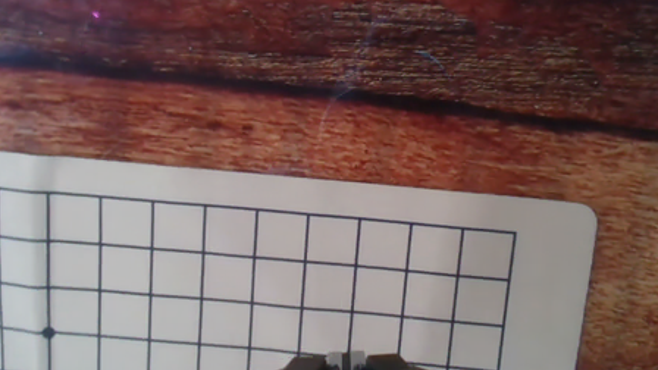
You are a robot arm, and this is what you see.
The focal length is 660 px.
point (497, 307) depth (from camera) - 30.7 centimeters
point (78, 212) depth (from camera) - 31.1 centimeters
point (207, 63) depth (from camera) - 29.5 centimeters
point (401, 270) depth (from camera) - 30.7 centimeters
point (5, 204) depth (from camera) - 31.3 centimeters
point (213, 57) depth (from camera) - 29.4 centimeters
